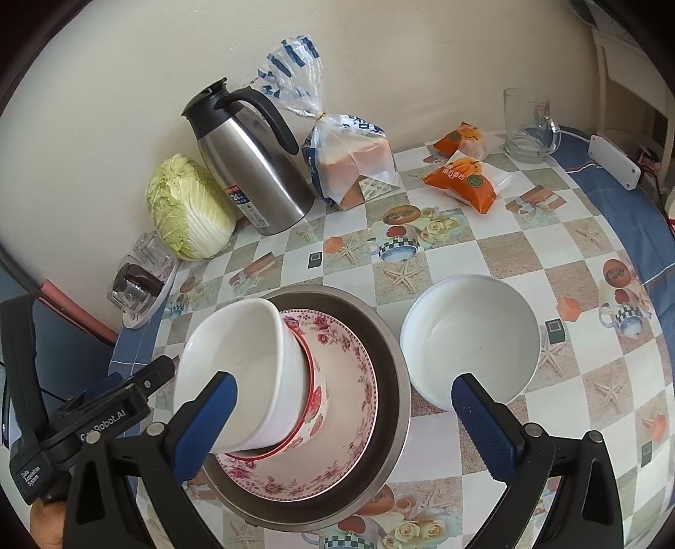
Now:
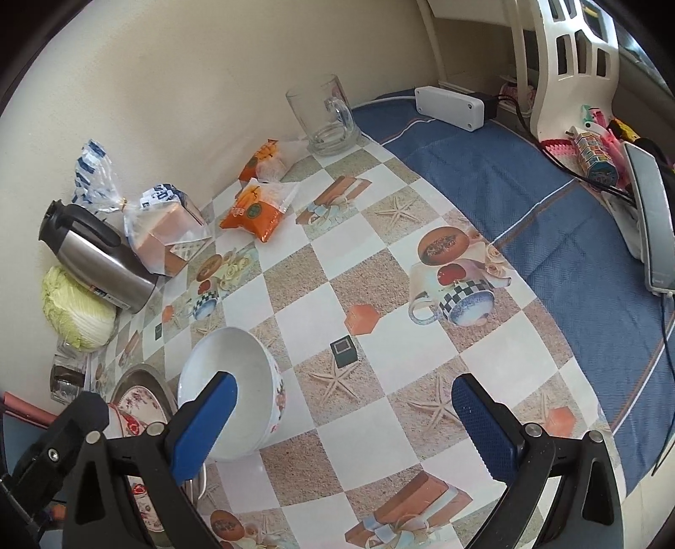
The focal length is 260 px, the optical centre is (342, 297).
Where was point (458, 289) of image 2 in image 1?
[625, 309]
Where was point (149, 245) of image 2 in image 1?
[342, 166]
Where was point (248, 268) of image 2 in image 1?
[458, 230]
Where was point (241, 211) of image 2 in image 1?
[460, 175]
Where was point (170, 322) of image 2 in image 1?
[337, 254]
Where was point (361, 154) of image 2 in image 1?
[552, 173]
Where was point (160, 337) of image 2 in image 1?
[318, 266]
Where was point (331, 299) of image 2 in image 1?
[546, 285]
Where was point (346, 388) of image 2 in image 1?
[554, 362]
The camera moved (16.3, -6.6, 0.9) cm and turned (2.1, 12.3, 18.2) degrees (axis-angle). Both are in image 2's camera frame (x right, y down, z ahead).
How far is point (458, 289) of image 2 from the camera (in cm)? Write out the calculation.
Same point in image 1: (625, 309)
Lens distortion: too large to triangulate
Depth by eye ≈ 20.5 cm
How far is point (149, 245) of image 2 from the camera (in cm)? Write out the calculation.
Same point in image 1: (342, 166)
Lens distortion: too large to triangulate
Depth by eye ≈ 29.1 cm
